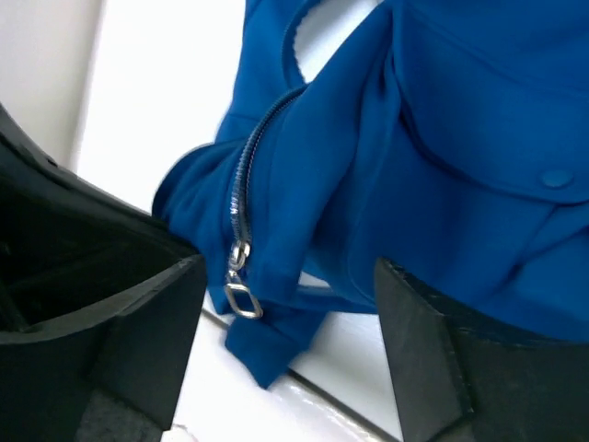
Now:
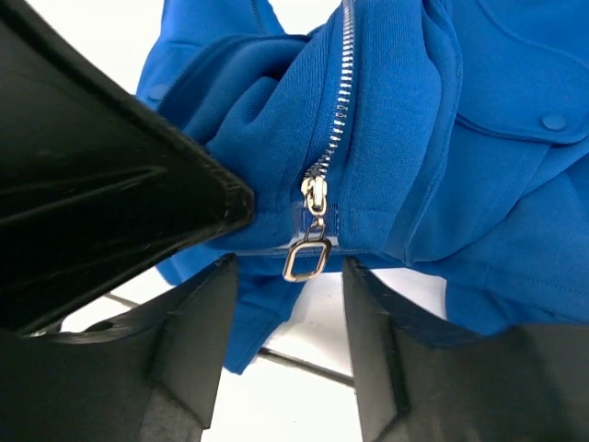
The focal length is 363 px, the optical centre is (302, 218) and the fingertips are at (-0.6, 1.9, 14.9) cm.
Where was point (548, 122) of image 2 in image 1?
[547, 178]
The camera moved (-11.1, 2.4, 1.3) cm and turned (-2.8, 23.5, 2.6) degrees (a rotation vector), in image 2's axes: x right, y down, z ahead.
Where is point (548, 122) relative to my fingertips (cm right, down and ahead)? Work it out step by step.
Same point in image 1: (547, 178)
Lens distortion: small
Without the rotation = (547, 178) rotated by (2.8, -23.5, -2.6) degrees = (368, 161)
Shift in x = 368 - 548 = -180 px
Pixels from centre = 368 - 302 = 66 px
Depth = (focal length * move right - pixels from centre * move ahead) / shift = (363 * (-11.1) - 66 * 1.3) / (-180) = (-4029.3 - 85.8) / (-180) = -4115.1 / (-180) = 22.9 cm
Right of the camera: about 15.7 cm
Down from the camera: about -6.2 cm
Offset = (right, down, depth) - fingertips = (15.7, -6.2, 22.9) - (-0.6, 1.9, 14.9) = (16.3, -8.1, 8.0) cm
If I closed now, would that point be between the fingertips? no
